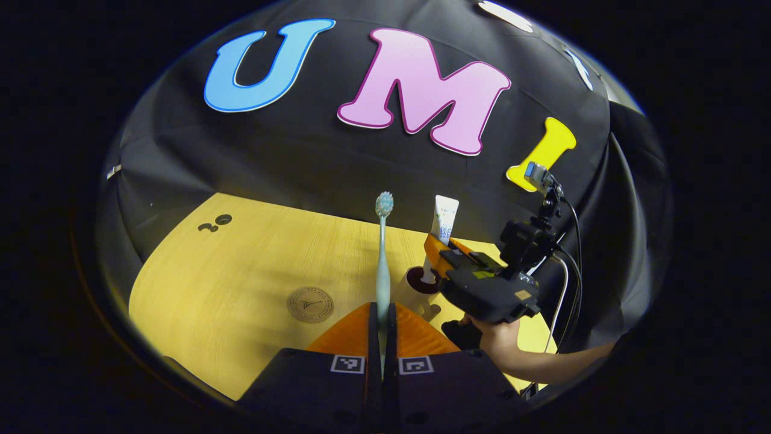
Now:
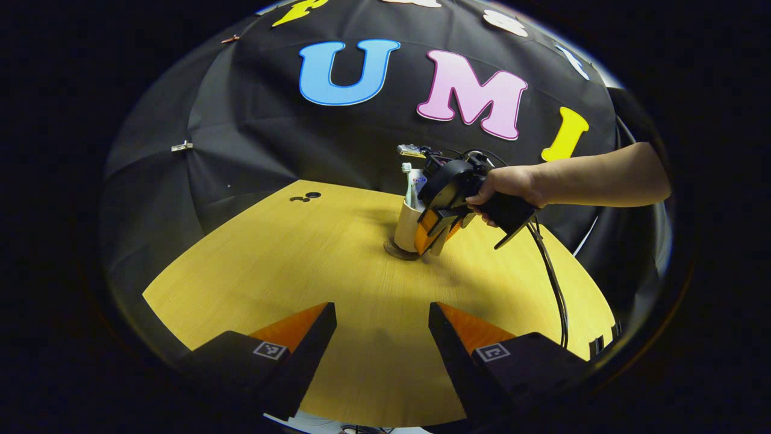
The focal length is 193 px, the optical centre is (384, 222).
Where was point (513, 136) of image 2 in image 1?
[474, 151]
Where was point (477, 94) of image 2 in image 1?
[433, 91]
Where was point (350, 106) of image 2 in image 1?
[255, 111]
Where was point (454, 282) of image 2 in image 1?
hidden
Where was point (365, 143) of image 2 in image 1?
[275, 156]
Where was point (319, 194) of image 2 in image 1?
[230, 218]
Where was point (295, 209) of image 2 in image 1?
[200, 246]
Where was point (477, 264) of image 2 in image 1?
hidden
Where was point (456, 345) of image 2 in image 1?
on the gripper
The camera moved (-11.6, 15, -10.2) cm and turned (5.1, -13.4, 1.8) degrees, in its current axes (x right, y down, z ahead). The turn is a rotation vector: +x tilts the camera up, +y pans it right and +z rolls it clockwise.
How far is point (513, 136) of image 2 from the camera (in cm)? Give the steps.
Same point in image 1: (474, 151)
Lens distortion: too large to triangulate
Depth by eye ~ 49.8 cm
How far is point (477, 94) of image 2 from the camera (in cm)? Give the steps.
Same point in image 1: (433, 91)
Lens distortion: too large to triangulate
Depth by eye ~ 42.5 cm
